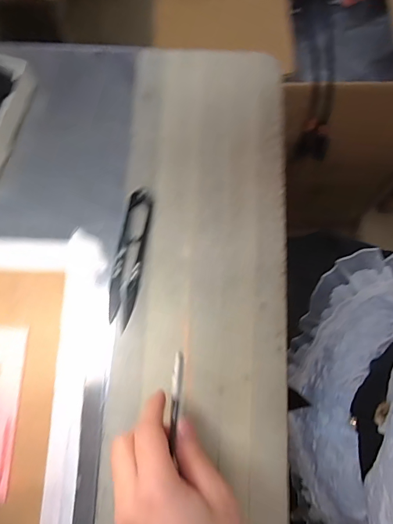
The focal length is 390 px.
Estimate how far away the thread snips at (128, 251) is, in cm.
33.9
